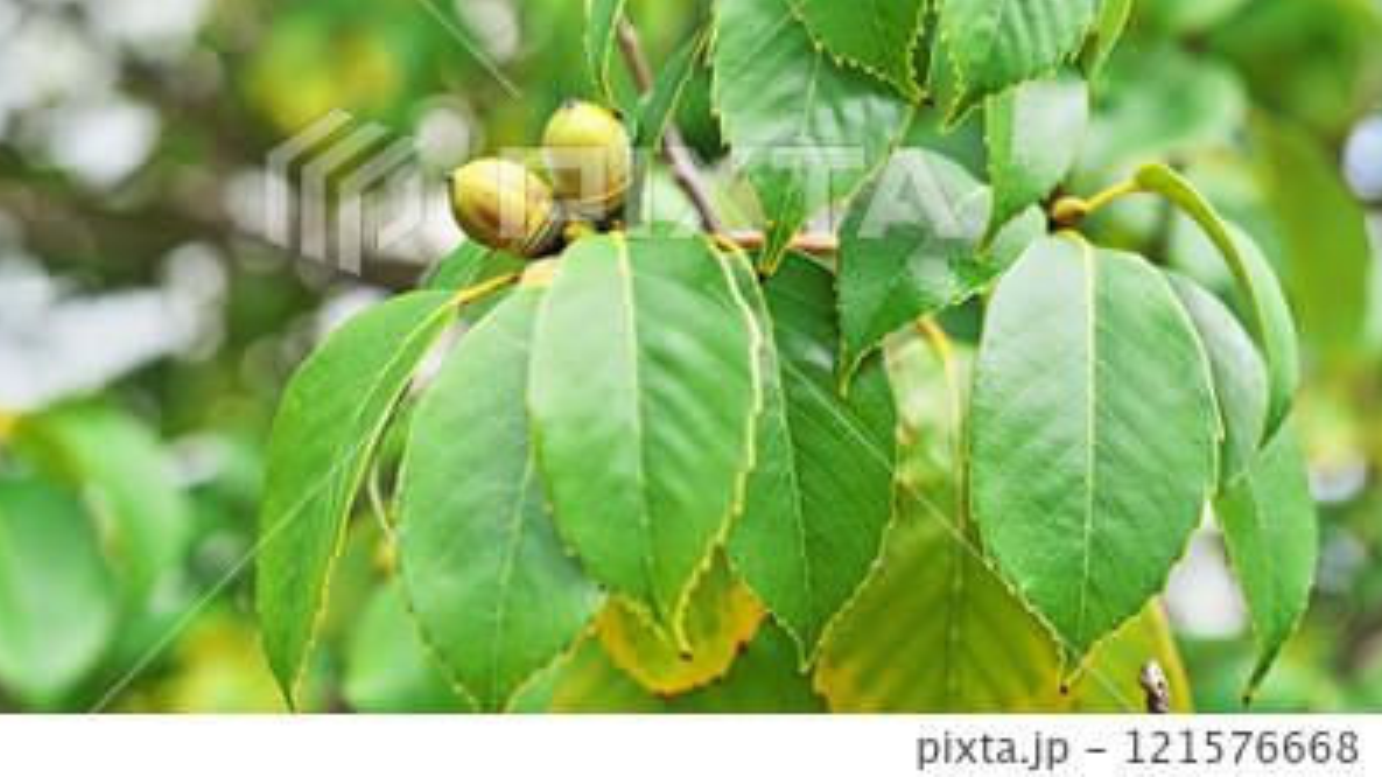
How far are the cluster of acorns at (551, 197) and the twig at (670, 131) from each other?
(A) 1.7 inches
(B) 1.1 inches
(A)

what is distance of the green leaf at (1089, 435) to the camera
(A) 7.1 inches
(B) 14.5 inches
(B)

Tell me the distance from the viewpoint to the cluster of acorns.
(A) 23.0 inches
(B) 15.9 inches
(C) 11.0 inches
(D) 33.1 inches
(B)

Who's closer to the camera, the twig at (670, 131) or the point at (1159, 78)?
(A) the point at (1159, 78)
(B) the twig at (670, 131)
(B)

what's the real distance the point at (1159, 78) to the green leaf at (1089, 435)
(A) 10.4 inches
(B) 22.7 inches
(A)

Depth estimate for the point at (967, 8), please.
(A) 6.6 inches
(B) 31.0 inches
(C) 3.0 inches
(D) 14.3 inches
(D)

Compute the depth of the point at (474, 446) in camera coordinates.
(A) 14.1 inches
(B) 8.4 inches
(A)

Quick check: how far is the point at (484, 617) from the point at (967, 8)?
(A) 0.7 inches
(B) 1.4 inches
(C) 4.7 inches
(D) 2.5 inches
(C)

